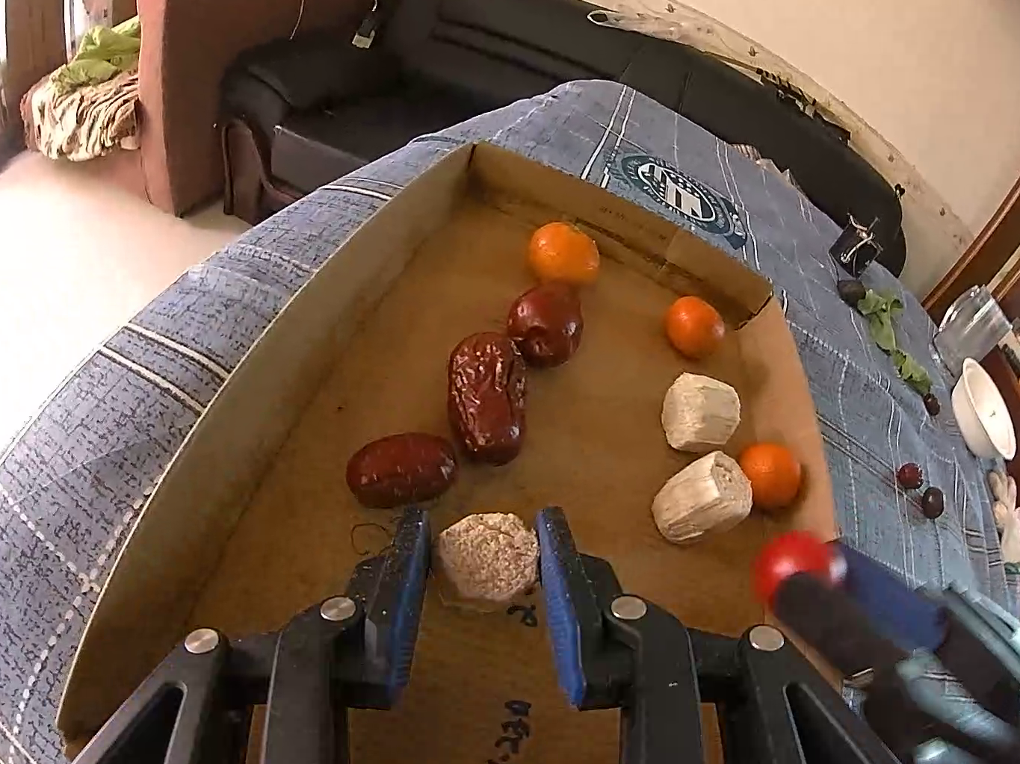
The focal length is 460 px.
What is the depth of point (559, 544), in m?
0.101
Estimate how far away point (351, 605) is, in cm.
7.9
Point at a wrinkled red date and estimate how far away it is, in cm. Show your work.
Position in the image: (488, 375)
Edges: (485, 461), (488, 332)
Apparent size = sqrt((488 - 485)^2 + (461 - 332)^2) = 129 px
Physical size ≈ 4.2 cm
Depth = focal length * physical size / apparent size = 460 * 4.2 / 129 = 15.0 cm
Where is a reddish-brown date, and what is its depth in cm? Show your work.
Position in the image: (546, 317)
Edges: (545, 283), (545, 366)
Apparent size = 366 - 283 = 83 px
Physical size ≈ 3.2 cm
Depth = focal length * physical size / apparent size = 460 * 3.2 / 83 = 17.7 cm
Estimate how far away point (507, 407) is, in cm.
14.1
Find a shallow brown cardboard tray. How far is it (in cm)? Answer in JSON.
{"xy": [252, 526], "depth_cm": 11.7}
